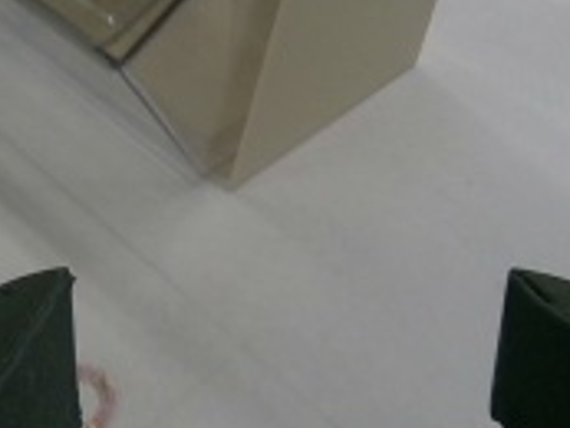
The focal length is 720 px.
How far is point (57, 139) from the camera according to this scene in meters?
0.289

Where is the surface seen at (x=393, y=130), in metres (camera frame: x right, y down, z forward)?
(0.046, -0.035, 0.317)

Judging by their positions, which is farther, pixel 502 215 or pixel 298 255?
pixel 502 215

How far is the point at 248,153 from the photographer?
0.902ft

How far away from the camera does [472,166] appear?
0.308 meters

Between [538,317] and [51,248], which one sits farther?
[51,248]

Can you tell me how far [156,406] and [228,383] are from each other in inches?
0.96

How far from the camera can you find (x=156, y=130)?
29.9cm

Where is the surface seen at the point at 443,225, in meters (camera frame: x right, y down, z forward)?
(0.060, 0.005, 0.283)

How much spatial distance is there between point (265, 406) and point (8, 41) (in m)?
0.214

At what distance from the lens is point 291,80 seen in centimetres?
26.9

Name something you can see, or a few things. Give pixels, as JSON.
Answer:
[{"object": "ring", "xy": [93, 400]}]

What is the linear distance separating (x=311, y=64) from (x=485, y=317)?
0.112m

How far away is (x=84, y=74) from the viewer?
317 millimetres

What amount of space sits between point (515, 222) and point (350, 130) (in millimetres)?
77

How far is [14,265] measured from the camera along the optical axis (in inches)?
9.64

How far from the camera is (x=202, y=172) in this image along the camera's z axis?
28.0 cm

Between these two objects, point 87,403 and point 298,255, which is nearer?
point 87,403
